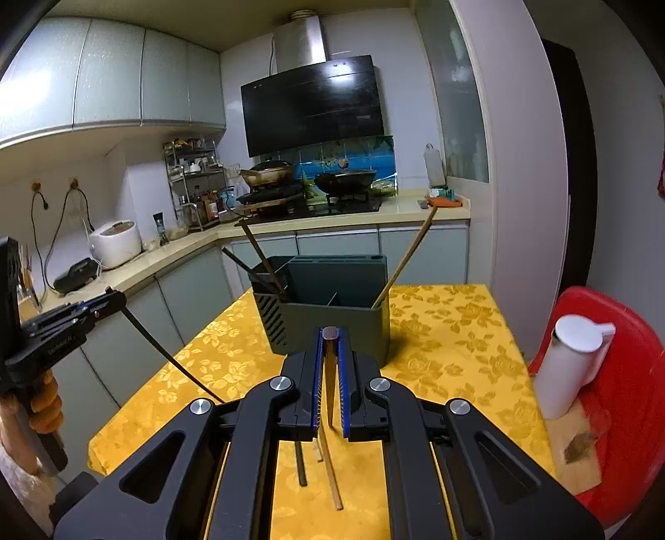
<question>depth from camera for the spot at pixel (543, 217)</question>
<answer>The spot at pixel (543, 217) has a depth from the camera of 59.4 cm.</answer>
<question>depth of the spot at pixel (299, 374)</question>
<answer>The spot at pixel (299, 374) appears at a camera distance of 8.5 cm.</answer>
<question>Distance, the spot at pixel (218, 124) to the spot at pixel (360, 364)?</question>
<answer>The distance from the spot at pixel (218, 124) to the spot at pixel (360, 364) is 187.8 cm.</answer>
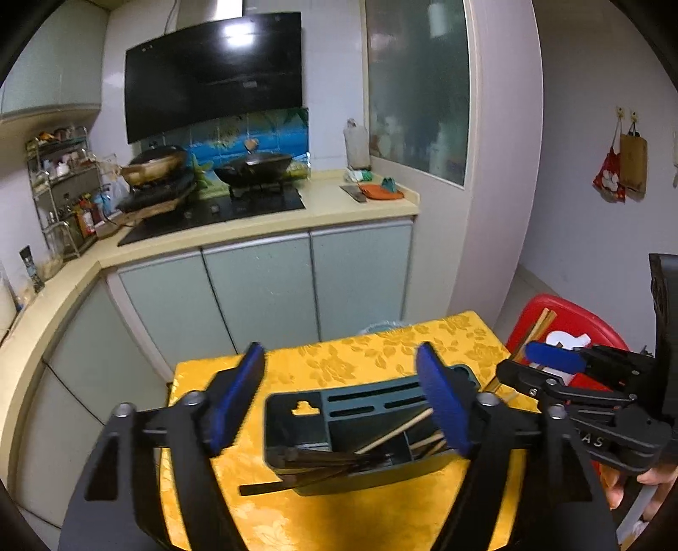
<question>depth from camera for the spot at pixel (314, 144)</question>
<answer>The spot at pixel (314, 144) has a depth from the camera of 118.6 cm.</answer>
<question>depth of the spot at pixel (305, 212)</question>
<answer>The spot at pixel (305, 212) appears at a camera distance of 83.6 cm.</answer>
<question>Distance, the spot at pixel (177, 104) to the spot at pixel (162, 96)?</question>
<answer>The distance from the spot at pixel (177, 104) to the spot at pixel (162, 96) is 9.8 cm.</answer>
